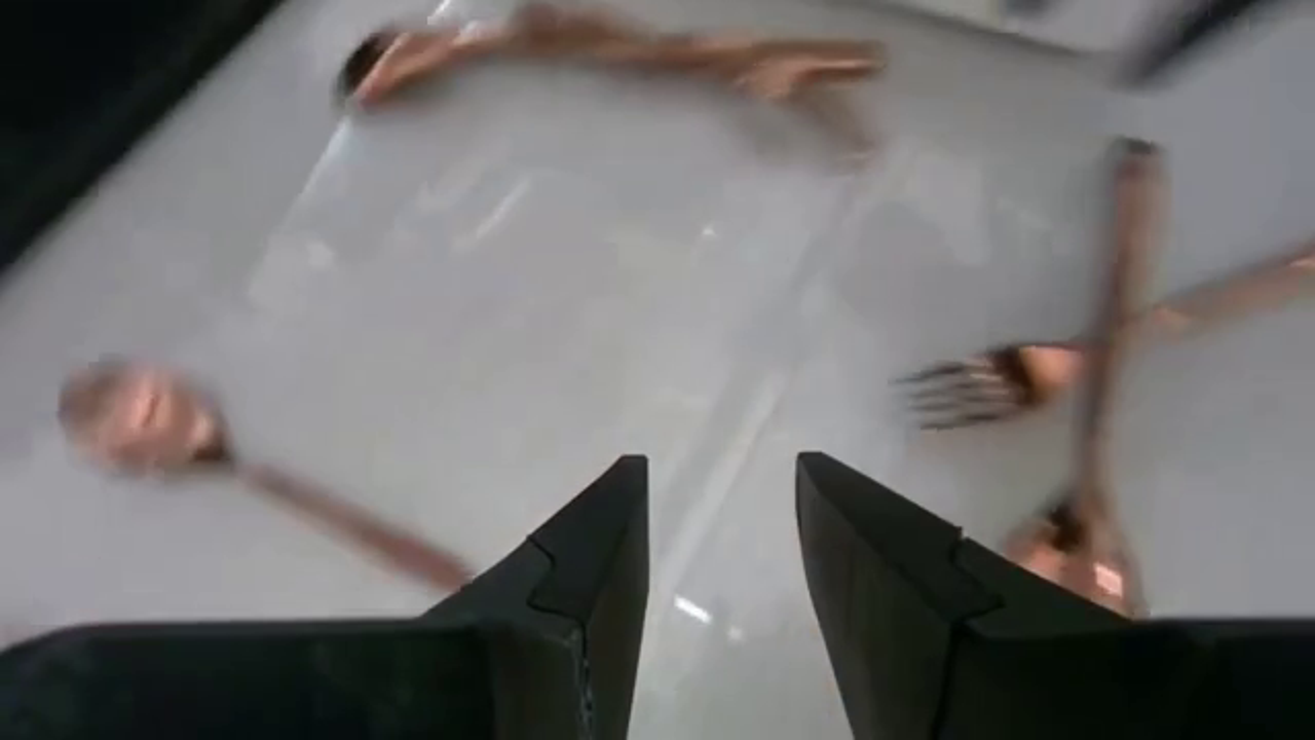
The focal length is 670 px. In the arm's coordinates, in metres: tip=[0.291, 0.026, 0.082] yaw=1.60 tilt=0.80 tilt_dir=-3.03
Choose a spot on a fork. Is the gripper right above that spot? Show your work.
Fork: at (993, 387)
Going straight down, the gripper lands at: (727, 579)
Gap right in the picture ≈ 0.085 m
Gap up in the picture ≈ 0.056 m
Picture right, in the arm's axes = (cos(yaw), sin(yaw)) = (cos(1.60), sin(1.60)) = (-0.029, 1.000)
Picture up, in the arm's axes = (-sin(yaw), cos(yaw)) = (-1.000, -0.029)
Move = gap right × picture right + gap up × picture up = 0.085 × (-0.029, 1.000) + 0.056 × (-1.000, -0.029) = (-0.058, 0.083) m
Goal = tip + move = (0.291, 0.026) + (-0.058, 0.083) = (0.233, 0.109) m
Distance to move = √((-0.058)² + 0.083²) = 0.101 m
Lined up (within 0.02 m)? 0.101 ≥ 0.02, so no
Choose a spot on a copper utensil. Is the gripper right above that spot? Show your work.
Copper utensil: at (144, 422)
Going straight down, the gripper lands at: (727, 579)
Gap right in the picture ≈ -0.195 m
Gap up in the picture ≈ 0.053 m
Picture right, in the arm's axes = (cos(yaw), sin(yaw)) = (cos(1.60), sin(1.60)) = (-0.029, 1.000)
Picture up, in the arm's axes = (-sin(yaw), cos(yaw)) = (-1.000, -0.029)
Move = gap right × picture right + gap up × picture up = -0.195 × (-0.029, 1.000) + 0.053 × (-1.000, -0.029) = (-0.047, -0.197) m
Goal = tip + move = (0.291, 0.026) + (-0.047, -0.197) = (0.244, -0.171) m
Distance to move = √((-0.047)² + (-0.197)²) = 0.203 m
Lined up (within 0.02 m)? 0.203 ≥ 0.02, so no
